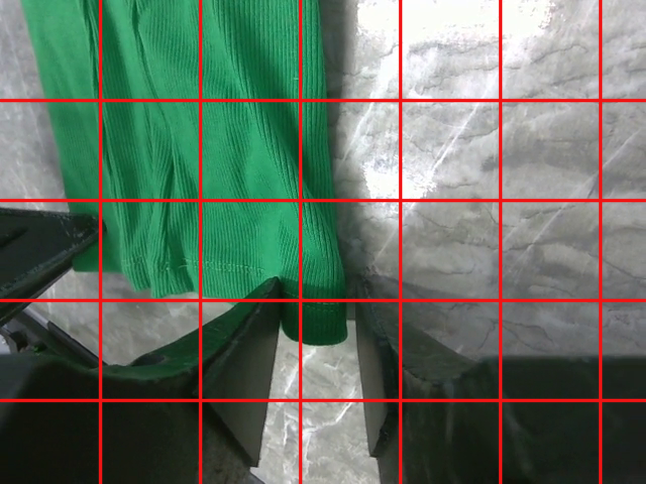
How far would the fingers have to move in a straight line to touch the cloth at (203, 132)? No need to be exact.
8cm

